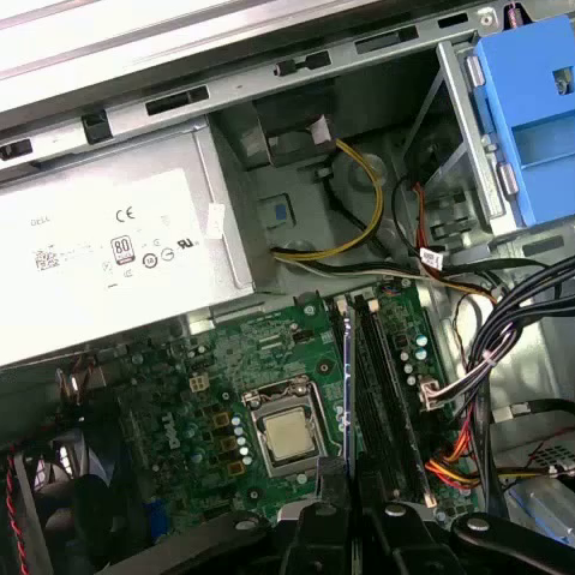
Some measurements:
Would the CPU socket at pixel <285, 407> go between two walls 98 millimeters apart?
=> Yes
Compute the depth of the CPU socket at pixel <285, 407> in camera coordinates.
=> 343 millimeters
